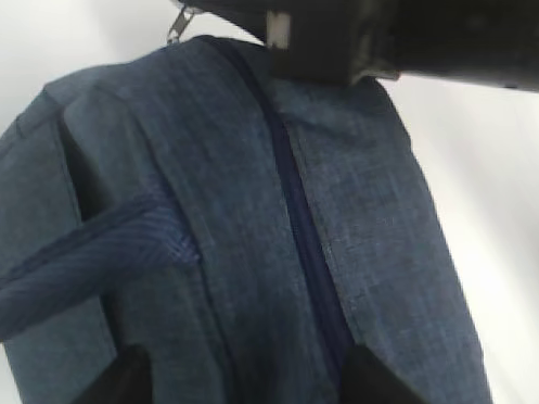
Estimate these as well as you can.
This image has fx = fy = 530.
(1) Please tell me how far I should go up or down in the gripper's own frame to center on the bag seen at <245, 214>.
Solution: up: 1.5 inches
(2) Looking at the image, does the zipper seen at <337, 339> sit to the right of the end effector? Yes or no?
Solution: yes
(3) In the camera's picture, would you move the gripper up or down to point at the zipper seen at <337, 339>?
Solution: up
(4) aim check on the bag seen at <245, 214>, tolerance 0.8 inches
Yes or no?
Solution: no
